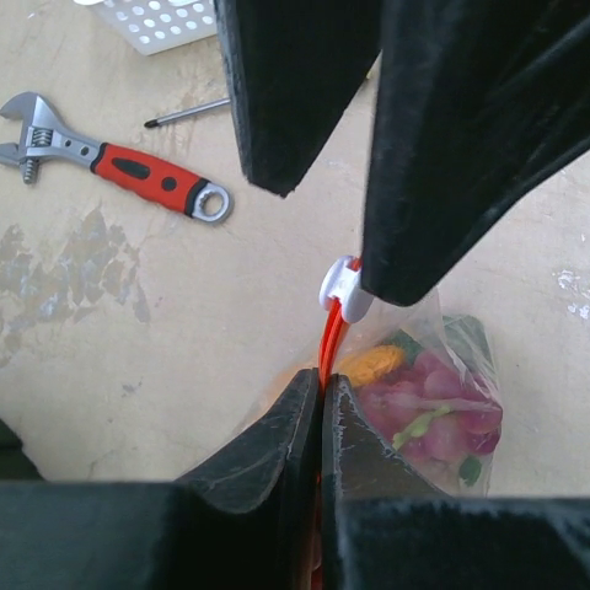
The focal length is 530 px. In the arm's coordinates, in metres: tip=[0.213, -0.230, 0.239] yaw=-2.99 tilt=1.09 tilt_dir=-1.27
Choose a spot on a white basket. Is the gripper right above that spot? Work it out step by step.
White basket: at (161, 25)
Spot straight below the gripper: (425, 406)
Gap right in the picture ≈ -0.202 m
Gap up in the picture ≈ 0.306 m
Picture right, in the arm's axes = (cos(yaw), sin(yaw)) = (cos(-2.99), sin(-2.99)) = (-0.989, -0.151)
Picture up, in the arm's axes = (-sin(yaw), cos(yaw)) = (0.151, -0.989)
Move = gap right * picture right + gap up * picture up = -0.202 * (-0.989, -0.151) + 0.306 * (0.151, -0.989) = (0.246, -0.272) m
New position = tip + move = (0.213, -0.230) + (0.246, -0.272) = (0.459, -0.502) m
Distance to move = sqrt(0.246^2 + (-0.272)^2) = 0.367 m
Lined up (within 0.02 m)? 0.367 >= 0.02, so no
